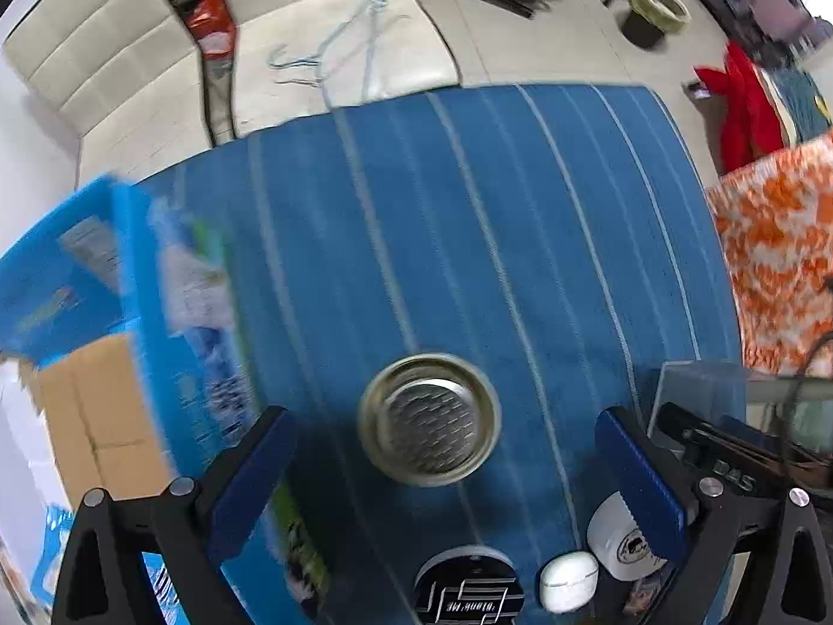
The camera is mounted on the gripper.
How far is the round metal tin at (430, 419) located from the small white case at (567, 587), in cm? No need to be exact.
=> 17
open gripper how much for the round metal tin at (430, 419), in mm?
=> 89
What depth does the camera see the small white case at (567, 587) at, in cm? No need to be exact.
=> 19
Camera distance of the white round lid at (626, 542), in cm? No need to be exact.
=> 18
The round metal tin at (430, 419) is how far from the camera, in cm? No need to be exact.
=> 21
